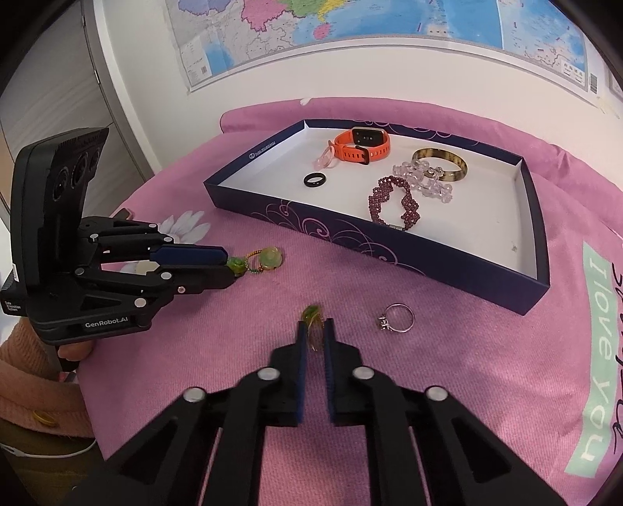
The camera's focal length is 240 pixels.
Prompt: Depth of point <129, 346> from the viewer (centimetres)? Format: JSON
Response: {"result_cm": 14.4}

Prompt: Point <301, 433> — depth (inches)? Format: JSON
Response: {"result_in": 3.8}

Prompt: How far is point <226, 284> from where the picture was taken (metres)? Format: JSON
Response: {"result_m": 0.160}

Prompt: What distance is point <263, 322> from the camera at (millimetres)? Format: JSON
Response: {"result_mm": 141}

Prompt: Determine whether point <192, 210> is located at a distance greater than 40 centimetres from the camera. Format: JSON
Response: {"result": false}

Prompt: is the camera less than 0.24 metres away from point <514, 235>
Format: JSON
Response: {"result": true}

